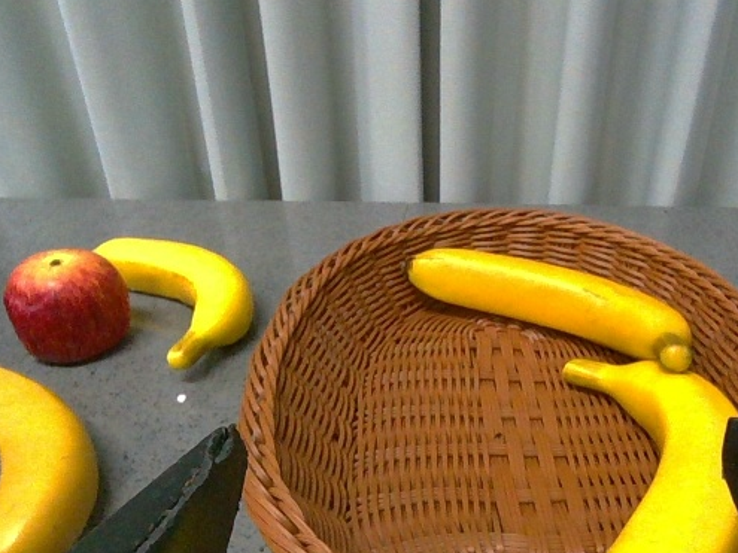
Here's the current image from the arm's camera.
In the camera picture, the jaws need to travel toward the curved banana at pixel <38, 512> by going down.
In the camera picture, the jaws need to travel toward the basket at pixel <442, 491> by going down.
From the fingertips, the nearer of the apple and the yellow banana at pixel <607, 312> is the yellow banana.
Measured sideways from the fingers, the position of the curved banana at pixel <38, 512> is sixteen centimetres left.
